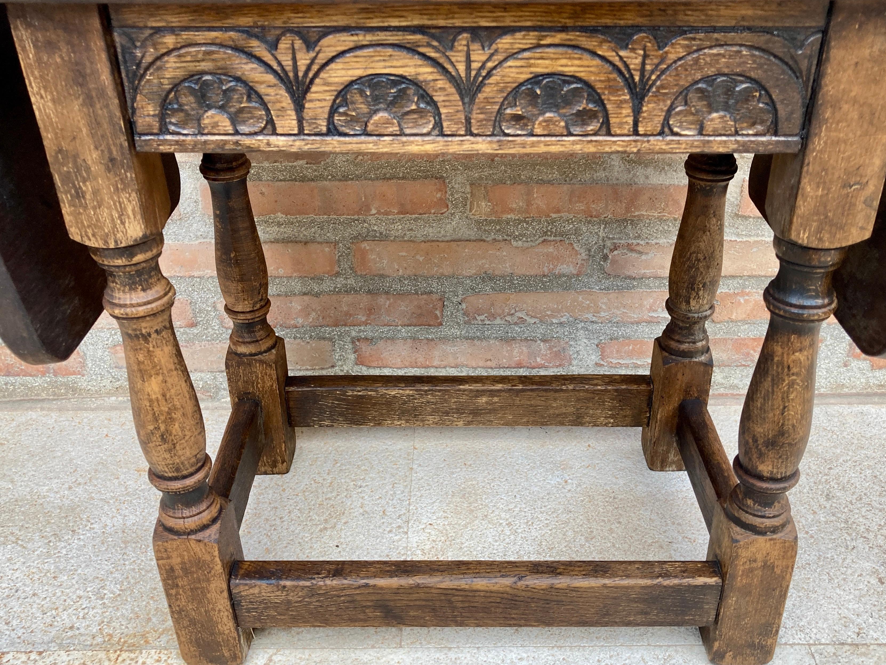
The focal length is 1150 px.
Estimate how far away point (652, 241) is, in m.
1.17
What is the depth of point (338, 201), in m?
1.14
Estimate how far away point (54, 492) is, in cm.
110.2
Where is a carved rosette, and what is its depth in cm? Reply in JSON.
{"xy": [384, 108], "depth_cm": 66.8}
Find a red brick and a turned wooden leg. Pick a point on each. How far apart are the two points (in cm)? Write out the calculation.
Red brick: pixel (345, 197), depth ≈ 113.7 cm
Turned wooden leg: pixel (176, 462), depth ≈ 81.4 cm
Offset across the image ≈ 23.9 cm
Depth offset = 113.7 - 81.4 = 32.3 cm
Total distance = √(offset across the image² + depth offset²) = √(23.9² + 32.3²) = 40.2 cm
